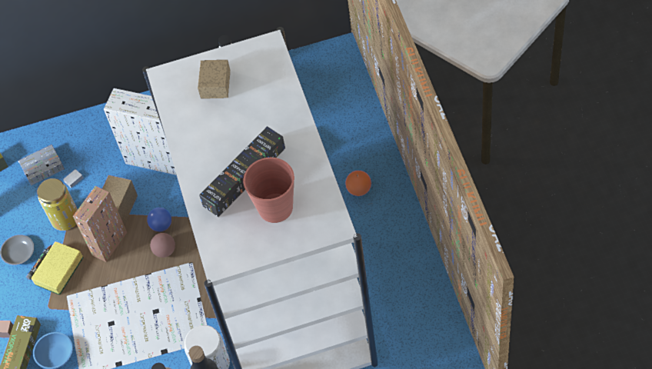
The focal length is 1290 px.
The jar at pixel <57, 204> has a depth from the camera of 2.95 m.
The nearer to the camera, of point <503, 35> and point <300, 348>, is point <300, 348>.
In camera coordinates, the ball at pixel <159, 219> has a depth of 2.98 m.
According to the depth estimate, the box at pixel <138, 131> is 2.98 m from the camera.
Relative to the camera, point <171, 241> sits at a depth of 2.95 m.
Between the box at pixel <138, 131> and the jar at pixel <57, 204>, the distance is 0.25 m.
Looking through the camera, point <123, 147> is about 3.07 m away.
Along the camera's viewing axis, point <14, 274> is 3.00 m out.
